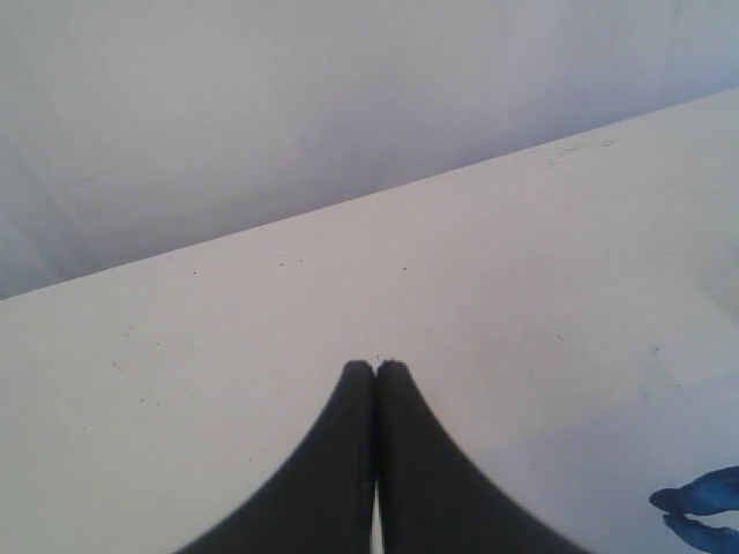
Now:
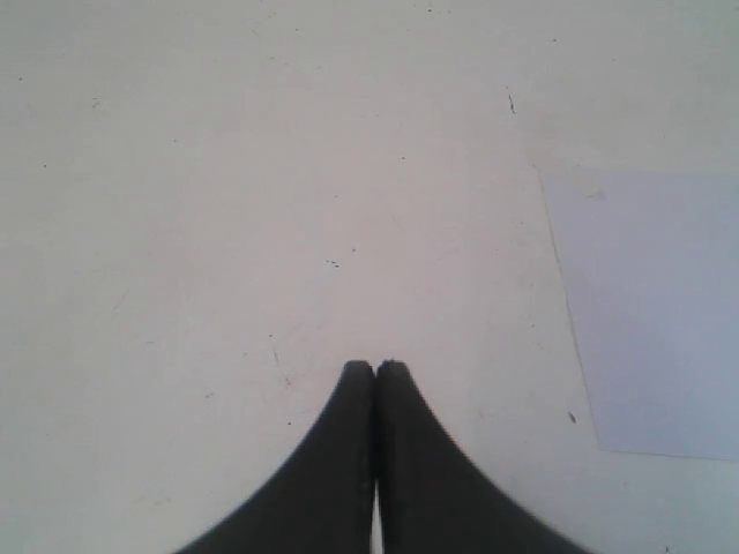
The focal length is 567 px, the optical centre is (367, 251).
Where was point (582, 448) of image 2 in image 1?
out of view
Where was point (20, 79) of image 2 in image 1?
out of view
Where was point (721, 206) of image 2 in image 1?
[601, 468]
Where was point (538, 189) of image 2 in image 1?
hidden
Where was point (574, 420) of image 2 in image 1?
out of view
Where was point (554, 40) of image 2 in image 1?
[407, 270]
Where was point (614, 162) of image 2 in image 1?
[498, 438]
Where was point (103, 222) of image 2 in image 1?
out of view
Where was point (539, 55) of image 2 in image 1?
[399, 297]
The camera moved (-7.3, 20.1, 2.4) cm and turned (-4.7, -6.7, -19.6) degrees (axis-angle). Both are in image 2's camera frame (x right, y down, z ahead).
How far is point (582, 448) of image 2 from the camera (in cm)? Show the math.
In image 1: out of view, so can't triangulate
Estimated depth ≈ 24.3 cm
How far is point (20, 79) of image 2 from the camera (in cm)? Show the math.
In image 1: out of view, so can't triangulate
Estimated depth ≈ 47.3 cm
